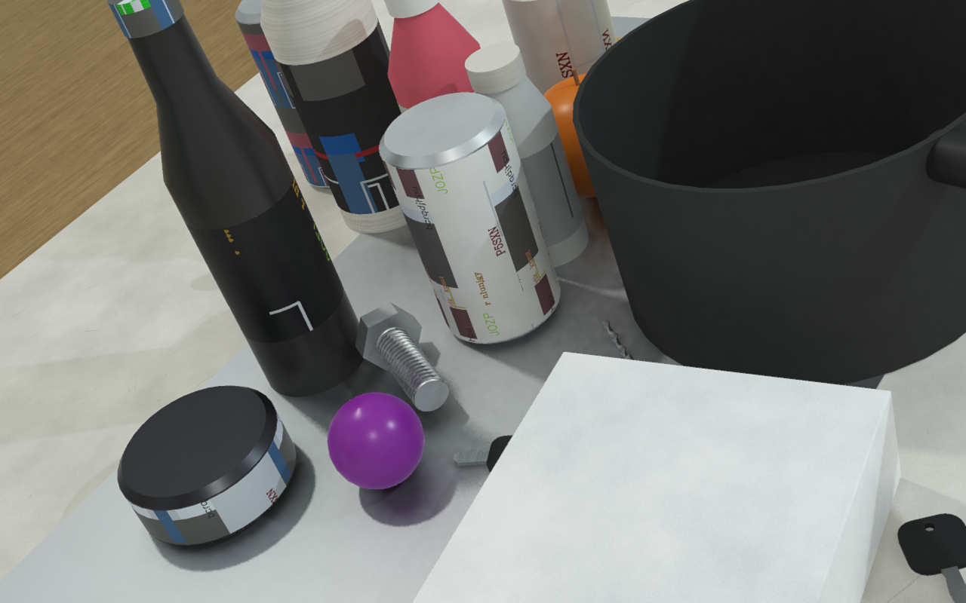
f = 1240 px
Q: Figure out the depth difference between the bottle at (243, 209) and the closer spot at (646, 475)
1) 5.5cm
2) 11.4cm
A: 2
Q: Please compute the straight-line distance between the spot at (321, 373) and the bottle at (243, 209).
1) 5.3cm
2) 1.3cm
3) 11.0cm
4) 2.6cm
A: 3
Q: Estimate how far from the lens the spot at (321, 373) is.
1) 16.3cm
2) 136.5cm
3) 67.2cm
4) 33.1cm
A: 3
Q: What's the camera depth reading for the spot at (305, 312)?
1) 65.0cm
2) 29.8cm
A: 1
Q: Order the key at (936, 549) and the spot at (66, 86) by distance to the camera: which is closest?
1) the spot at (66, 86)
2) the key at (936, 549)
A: 2
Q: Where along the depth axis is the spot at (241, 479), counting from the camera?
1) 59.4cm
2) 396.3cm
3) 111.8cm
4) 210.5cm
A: 1
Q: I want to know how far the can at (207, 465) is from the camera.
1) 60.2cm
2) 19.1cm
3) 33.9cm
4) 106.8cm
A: 1
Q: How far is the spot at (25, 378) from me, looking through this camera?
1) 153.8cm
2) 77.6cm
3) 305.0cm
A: 2
